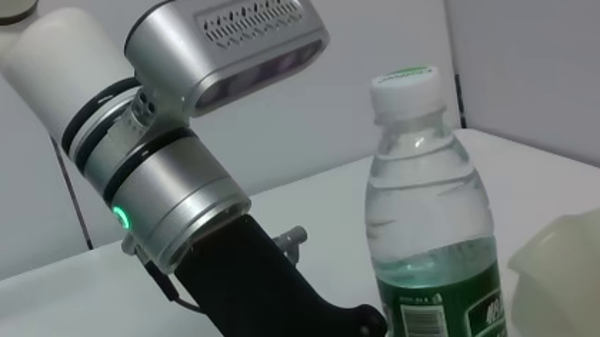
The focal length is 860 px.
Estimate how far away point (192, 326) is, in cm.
63.5
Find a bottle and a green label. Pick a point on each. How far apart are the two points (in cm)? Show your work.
Bottle: pixel (430, 239), depth ≈ 40.7 cm
Green label: pixel (450, 336), depth ≈ 42.1 cm
Offset in the image plane ≈ 4.8 cm
Depth offset = 42.1 - 40.7 = 1.4 cm
Total distance = √(offset in the image plane² + depth offset²) = √(4.8² + 1.4²) = 5.0 cm
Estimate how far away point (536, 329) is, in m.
0.428
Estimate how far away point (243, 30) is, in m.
0.342
